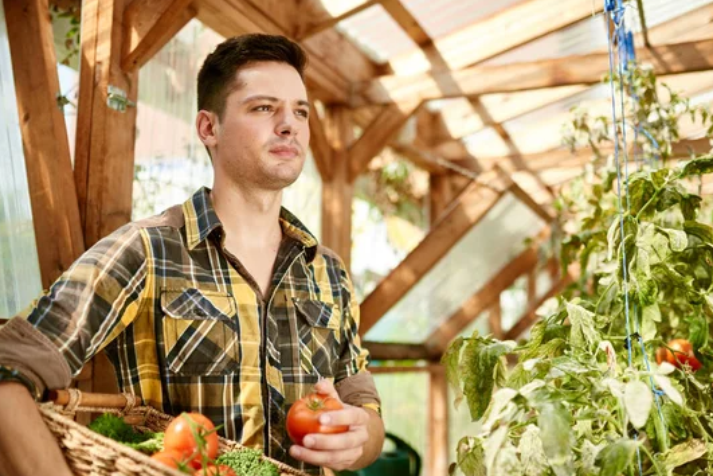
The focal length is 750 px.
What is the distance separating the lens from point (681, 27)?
3956 mm

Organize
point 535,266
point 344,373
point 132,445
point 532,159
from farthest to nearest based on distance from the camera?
point 535,266
point 532,159
point 344,373
point 132,445

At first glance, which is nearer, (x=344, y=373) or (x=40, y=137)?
(x=344, y=373)

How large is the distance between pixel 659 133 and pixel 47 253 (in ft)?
6.82

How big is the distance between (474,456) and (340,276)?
545 mm

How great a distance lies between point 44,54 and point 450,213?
2.63 m

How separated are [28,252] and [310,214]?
5.53 feet

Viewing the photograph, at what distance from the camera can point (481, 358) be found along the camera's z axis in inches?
60.0

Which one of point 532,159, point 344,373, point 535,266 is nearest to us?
point 344,373

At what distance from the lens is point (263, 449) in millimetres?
1416

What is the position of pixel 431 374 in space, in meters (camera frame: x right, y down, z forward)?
(0.58, 1.06, 5.80)

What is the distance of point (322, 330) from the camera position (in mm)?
1595

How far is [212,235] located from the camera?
1.52 metres

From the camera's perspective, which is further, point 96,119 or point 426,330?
point 426,330

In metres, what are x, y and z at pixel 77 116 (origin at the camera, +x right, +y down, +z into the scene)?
(-0.77, -0.33, 2.08)

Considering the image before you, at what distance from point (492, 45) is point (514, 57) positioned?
0.70 meters

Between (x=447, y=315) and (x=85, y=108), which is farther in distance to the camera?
(x=447, y=315)

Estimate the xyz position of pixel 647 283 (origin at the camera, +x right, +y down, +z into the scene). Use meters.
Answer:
(0.60, 0.09, 1.55)

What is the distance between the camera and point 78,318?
122cm

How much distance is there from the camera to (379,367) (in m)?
4.50

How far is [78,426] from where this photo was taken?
3.42ft

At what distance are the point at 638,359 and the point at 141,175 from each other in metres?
1.64

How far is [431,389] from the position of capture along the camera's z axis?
228 inches
